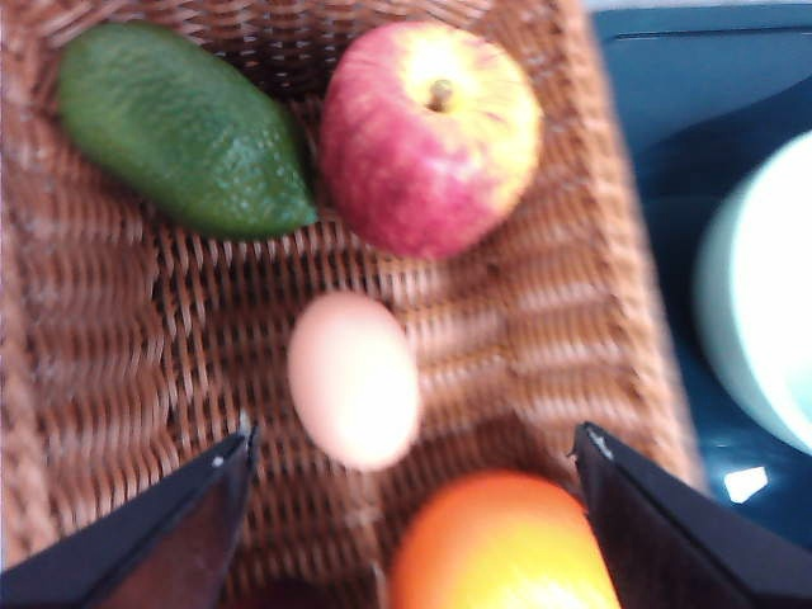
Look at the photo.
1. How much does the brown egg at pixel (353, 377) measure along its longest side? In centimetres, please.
approximately 5.8 cm
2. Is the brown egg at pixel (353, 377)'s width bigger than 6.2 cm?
no
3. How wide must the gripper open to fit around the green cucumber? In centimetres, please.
approximately 4.7 cm
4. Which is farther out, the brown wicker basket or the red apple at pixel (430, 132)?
the brown wicker basket
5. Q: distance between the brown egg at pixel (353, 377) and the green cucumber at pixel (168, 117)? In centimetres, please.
approximately 9.2 cm
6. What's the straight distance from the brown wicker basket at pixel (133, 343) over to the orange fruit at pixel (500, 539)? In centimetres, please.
approximately 13.4 cm
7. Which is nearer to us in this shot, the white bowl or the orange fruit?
the orange fruit
